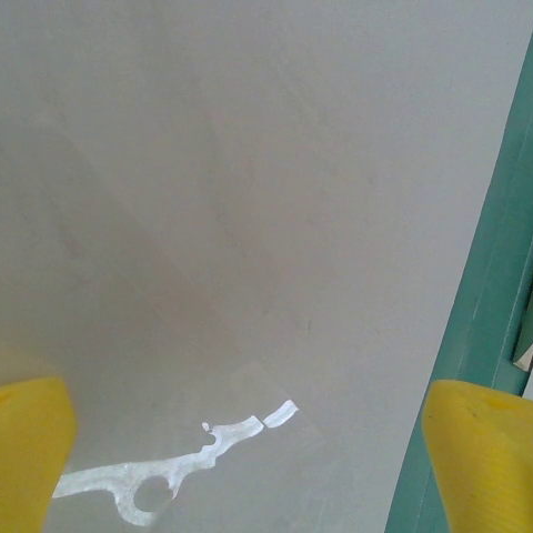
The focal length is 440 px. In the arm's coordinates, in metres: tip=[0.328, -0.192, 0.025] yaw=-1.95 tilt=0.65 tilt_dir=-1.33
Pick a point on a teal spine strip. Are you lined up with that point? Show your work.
Teal spine strip: at (492, 245)
Where the gripper would land if lowered straight down: (213, 375)
Offset right in the image ≈ 0.113 m
Offset up in the image ≈ 0.028 m
Image right, in the arm's axes = (cos(yaw), sin(yaw)) = (cos(-1.95), sin(-1.95)) = (-0.370, -0.929)
Image up, in the arm's axes = (-sin(yaw), cos(yaw)) = (0.929, -0.370)
Move = offset right · image right + offset up · image up = 0.113 · (-0.370, -0.929) + 0.028 · (0.929, -0.370) = (-0.016, -0.115) m
Goal = tip + move = (0.328, -0.192) + (-0.016, -0.115) = (0.312, -0.307) m
Distance to move = √((-0.016)² + (-0.115)²) = 0.116 m
Lined up (within 0.02 m)? 0.116 ≥ 0.02, so no
